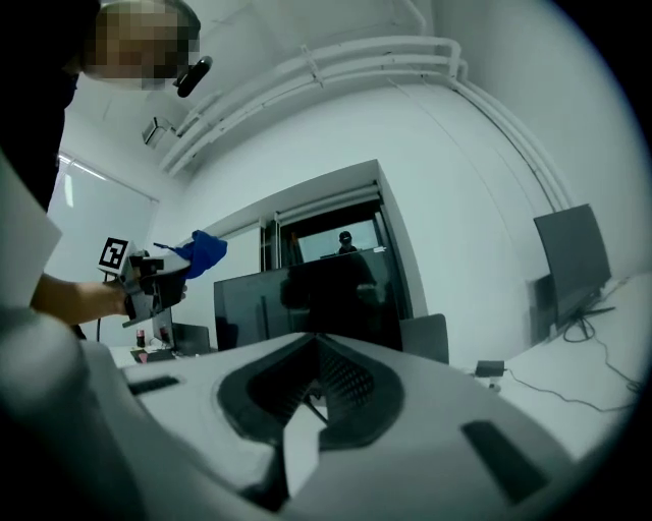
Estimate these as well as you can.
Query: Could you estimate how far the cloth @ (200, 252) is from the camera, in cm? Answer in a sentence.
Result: The cloth @ (200, 252) is at a depth of 24.1 centimeters.
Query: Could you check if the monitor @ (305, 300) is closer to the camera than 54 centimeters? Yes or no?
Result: Yes.
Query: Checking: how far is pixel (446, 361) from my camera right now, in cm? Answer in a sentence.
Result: Pixel (446, 361) has a depth from the camera of 35.4 centimeters.
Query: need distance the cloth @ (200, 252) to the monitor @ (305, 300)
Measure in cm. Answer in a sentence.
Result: Between the cloth @ (200, 252) and the monitor @ (305, 300), the distance is 26.7 centimeters.
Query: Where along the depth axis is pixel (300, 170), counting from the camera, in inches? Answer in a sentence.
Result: The camera sees pixel (300, 170) at a depth of 34.2 inches.
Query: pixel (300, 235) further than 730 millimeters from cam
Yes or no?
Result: Yes.
